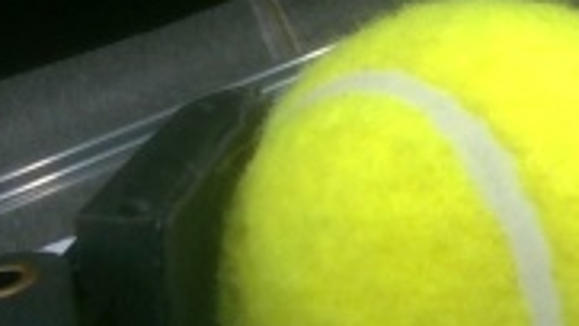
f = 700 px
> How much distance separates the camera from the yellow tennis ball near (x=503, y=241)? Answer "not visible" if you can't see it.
About 2.4 inches.
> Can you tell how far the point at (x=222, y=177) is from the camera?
About 3.3 inches.
